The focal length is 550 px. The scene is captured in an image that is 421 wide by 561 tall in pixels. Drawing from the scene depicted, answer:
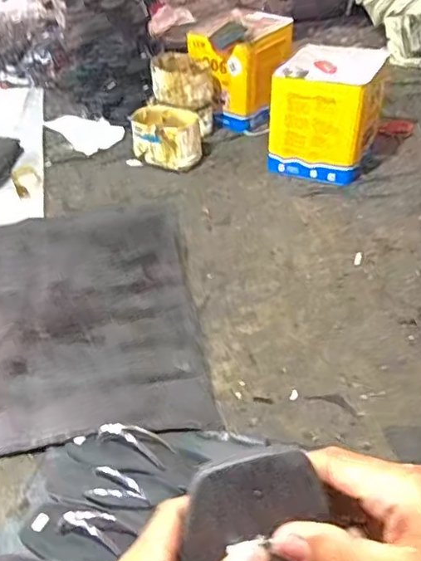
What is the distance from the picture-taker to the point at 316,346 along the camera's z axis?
40.70 inches

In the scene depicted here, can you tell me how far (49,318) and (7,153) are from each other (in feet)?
2.350

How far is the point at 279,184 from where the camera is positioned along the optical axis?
4.892 feet

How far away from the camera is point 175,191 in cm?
148.1

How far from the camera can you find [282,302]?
3.745ft

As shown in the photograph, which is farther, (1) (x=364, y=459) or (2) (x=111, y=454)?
(2) (x=111, y=454)

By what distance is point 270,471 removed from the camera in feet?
0.964

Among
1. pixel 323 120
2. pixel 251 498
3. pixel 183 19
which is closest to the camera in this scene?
pixel 251 498

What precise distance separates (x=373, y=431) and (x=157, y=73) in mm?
1170

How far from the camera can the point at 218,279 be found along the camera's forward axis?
3.928 ft

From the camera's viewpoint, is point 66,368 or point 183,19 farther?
point 183,19

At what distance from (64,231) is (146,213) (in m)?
0.211

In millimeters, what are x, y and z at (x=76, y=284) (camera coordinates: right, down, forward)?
(-288, 9, 1177)

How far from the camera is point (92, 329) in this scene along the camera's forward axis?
1071 millimetres

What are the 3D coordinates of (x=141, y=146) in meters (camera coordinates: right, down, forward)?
(-0.191, -0.362, 1.557)

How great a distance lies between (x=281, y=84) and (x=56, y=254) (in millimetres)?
685

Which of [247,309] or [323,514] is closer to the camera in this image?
[323,514]

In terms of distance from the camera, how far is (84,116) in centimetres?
182.4

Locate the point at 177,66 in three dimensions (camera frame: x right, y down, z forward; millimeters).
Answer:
(-97, -589, 1619)

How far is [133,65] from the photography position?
69.14 inches

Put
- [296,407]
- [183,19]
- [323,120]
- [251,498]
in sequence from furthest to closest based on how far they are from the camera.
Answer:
[183,19], [323,120], [296,407], [251,498]

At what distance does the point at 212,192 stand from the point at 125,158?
0.308 meters

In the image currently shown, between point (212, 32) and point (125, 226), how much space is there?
2.111ft
